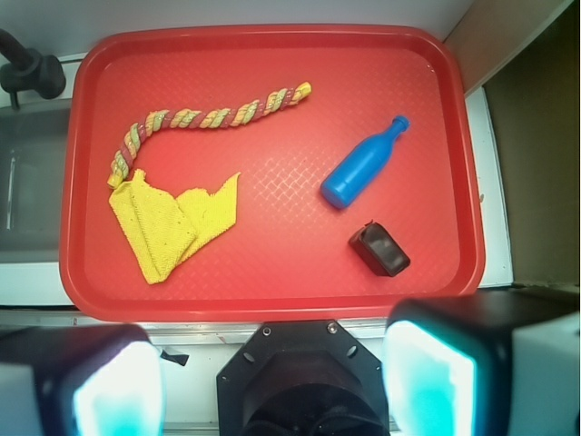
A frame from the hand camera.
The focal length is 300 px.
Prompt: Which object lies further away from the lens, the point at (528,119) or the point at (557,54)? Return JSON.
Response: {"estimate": "point at (528,119)"}

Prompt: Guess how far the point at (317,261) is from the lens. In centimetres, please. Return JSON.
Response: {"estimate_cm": 28.6}

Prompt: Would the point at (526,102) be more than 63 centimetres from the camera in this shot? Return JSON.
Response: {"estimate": false}

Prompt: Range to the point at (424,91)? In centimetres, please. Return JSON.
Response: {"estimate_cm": 30.7}

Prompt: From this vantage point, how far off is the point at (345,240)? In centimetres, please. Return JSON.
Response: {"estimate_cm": 28.9}

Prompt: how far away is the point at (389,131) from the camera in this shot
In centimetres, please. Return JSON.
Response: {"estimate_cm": 27.6}

